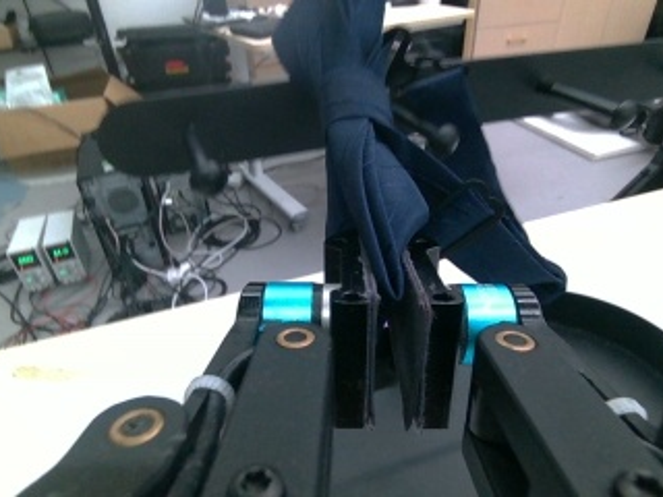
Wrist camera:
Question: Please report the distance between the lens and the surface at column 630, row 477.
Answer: It's roughly 0.05 m from the lens.

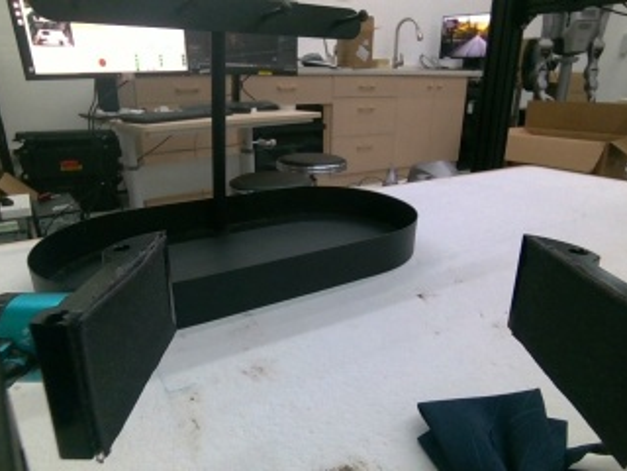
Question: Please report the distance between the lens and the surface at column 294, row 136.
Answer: It's roughly 2.86 m from the lens.

